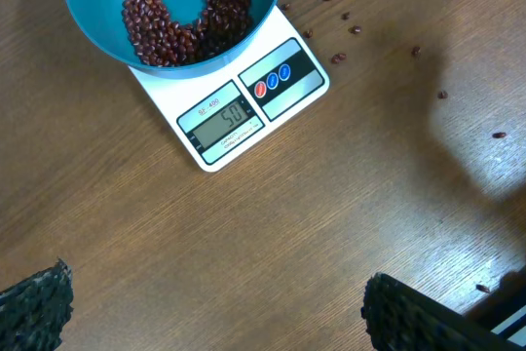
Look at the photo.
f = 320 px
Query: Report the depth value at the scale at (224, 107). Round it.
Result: roughly 12 in
